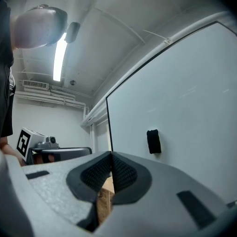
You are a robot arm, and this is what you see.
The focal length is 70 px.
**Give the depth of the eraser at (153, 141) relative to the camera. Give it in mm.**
327 millimeters

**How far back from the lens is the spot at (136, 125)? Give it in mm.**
433 millimeters

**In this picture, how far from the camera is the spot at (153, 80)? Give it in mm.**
371 millimeters

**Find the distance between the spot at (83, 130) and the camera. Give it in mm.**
2567 millimeters

